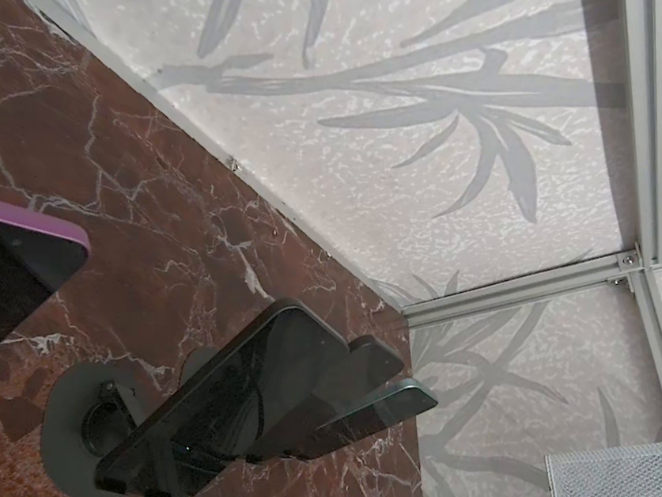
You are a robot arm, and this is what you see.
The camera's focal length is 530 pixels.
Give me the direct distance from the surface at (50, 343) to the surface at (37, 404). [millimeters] Around 37 mm, point to point.
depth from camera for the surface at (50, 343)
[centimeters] Its depth is about 33 cm.
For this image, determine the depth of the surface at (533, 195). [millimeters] 700 mm from the camera.
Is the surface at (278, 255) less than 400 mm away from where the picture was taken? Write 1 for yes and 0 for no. 0
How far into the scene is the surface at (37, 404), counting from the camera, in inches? Approximately 12 in.
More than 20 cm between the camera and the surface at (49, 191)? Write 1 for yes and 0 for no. 1
